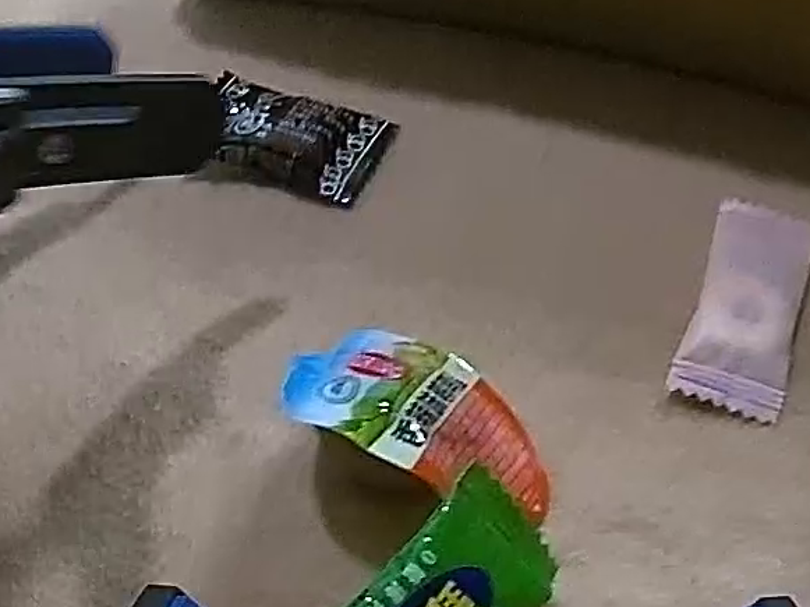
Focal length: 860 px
1. How wide do my fingers need to spread to hold the pink packet? Reply in plain English.
2.1 centimetres, roughly.
2. What distance is the pink packet from the camera at? Reply in plain English.
It's roughly 16.1 centimetres from the lens.
3. distance from camera to the jelly cup? Reply in plain English.
The depth is 13.5 centimetres.
